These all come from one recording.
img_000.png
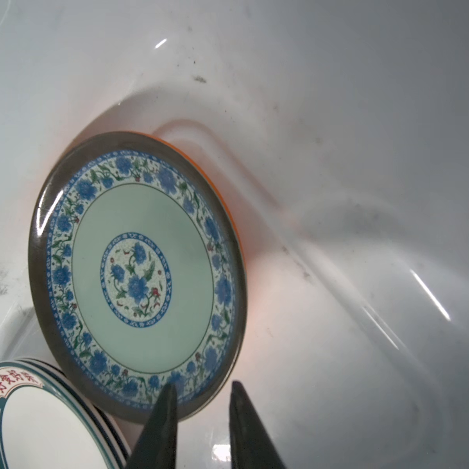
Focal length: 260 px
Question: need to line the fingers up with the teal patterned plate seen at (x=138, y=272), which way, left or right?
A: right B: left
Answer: B

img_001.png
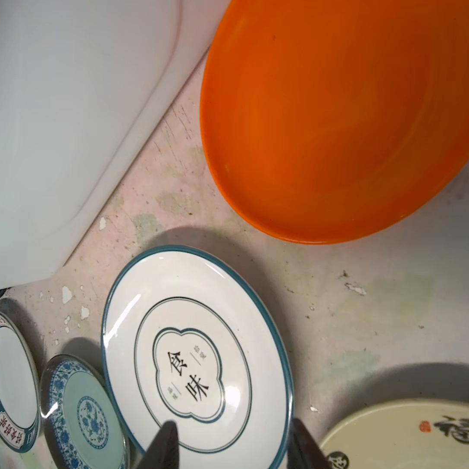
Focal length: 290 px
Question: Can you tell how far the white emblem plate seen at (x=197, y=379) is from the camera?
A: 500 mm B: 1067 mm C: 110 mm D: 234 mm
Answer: D

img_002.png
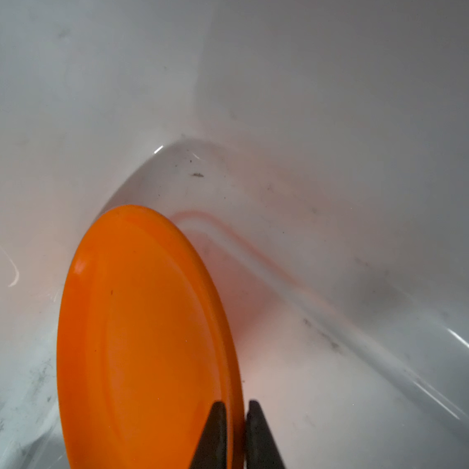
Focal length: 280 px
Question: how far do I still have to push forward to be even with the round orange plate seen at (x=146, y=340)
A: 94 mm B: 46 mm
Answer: B

